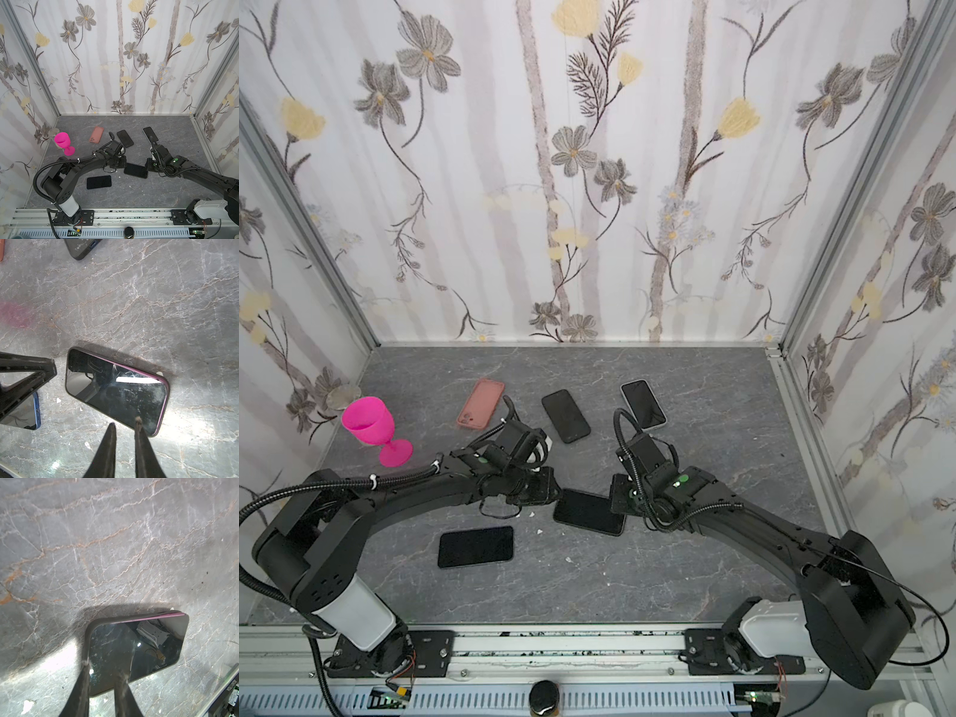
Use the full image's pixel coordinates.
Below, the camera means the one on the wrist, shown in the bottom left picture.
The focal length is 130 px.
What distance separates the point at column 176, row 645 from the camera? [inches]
About 7.7 inches from the camera.
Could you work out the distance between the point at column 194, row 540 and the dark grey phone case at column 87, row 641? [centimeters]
19.9 centimeters or so.
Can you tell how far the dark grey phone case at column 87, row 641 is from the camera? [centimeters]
It's about 11.8 centimeters away.
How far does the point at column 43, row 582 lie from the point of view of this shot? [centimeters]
About 9.8 centimeters.
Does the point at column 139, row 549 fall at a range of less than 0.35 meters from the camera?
yep
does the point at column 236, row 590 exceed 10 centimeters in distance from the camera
yep
